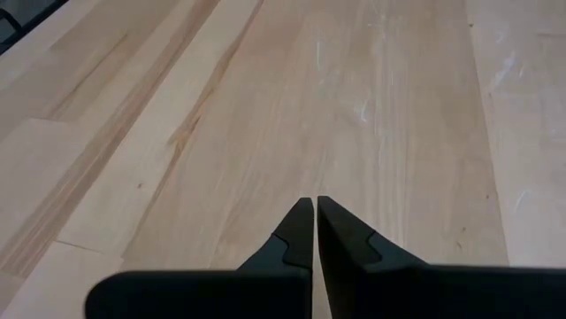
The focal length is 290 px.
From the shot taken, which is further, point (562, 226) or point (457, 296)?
point (562, 226)

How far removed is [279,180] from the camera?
169mm

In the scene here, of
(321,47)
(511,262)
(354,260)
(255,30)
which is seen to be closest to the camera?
(354,260)

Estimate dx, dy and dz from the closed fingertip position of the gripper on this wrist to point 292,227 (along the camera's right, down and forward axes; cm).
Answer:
(-0.8, 0.0, -3.0)

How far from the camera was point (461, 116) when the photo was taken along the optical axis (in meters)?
0.18

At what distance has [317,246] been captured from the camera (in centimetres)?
13.5

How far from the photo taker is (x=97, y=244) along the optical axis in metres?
0.16

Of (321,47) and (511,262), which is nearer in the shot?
(511,262)

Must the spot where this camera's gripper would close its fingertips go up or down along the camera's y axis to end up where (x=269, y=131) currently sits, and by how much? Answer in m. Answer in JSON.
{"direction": "up", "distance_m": 0.038}

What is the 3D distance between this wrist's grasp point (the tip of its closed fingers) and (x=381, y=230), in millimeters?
58

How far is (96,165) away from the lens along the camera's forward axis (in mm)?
187

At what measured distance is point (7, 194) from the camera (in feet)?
0.59

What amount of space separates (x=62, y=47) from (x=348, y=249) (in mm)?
334

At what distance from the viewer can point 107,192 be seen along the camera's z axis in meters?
0.17

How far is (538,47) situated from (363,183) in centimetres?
18.5

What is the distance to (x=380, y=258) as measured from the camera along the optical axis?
0.06 meters

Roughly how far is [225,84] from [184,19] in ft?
0.37

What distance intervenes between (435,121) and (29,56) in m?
0.36

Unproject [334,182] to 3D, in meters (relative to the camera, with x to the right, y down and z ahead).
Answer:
(0.030, 0.012, 0.166)

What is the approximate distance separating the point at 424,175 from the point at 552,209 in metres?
0.06

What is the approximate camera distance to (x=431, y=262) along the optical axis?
0.447 ft

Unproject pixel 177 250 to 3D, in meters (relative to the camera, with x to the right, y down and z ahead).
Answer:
(-0.056, 0.047, 0.150)

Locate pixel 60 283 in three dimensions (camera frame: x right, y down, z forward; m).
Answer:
(-0.115, 0.063, 0.145)

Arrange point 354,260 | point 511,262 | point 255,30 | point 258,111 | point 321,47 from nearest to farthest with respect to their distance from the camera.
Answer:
1. point 354,260
2. point 511,262
3. point 258,111
4. point 321,47
5. point 255,30

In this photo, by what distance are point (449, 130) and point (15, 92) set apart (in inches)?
13.32

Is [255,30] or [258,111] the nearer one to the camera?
[258,111]

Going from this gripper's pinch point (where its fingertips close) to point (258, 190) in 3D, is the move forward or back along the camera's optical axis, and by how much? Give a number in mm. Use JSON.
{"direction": "forward", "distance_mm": 58}
